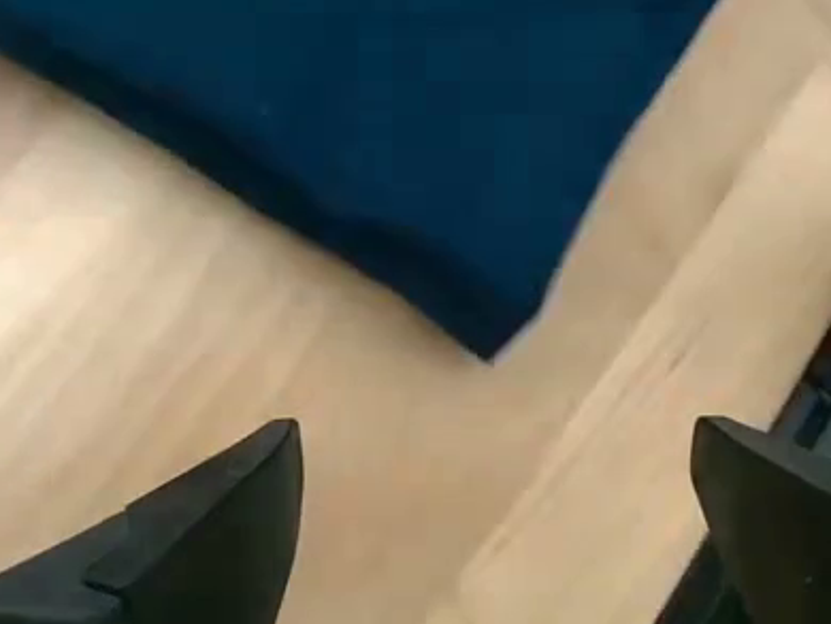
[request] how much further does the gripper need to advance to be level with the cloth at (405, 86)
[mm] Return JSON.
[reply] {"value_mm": 65}
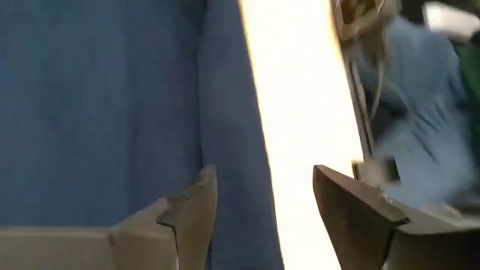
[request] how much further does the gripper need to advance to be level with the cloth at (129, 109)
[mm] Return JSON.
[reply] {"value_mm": 49}
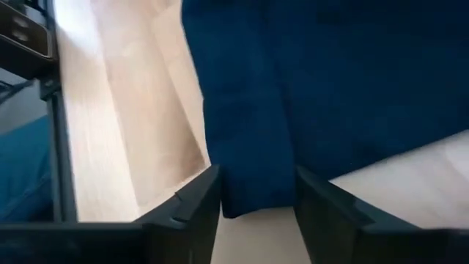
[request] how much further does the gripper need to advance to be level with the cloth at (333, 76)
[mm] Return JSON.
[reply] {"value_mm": 21}
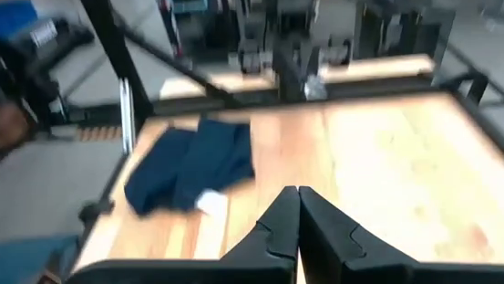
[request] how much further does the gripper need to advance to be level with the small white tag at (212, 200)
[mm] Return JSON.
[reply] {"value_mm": 345}
